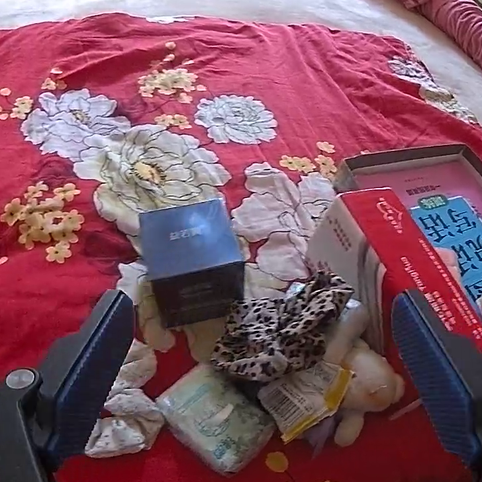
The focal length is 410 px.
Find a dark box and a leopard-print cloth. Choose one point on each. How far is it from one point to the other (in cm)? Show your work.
Dark box: at (191, 250), depth: about 30.8 cm
Leopard-print cloth: at (271, 337), depth: about 26.2 cm
Difference in the image plane: about 8.1 cm
Depth difference = 30.8 - 26.2 = 4.6 cm
Total distance = sqrt(difference in the image plane^2 + depth difference^2) = sqrt(8.1^2 + 4.6^2) = 9.3 cm
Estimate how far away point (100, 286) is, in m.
0.331
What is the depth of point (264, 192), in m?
0.438
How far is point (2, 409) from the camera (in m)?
0.061
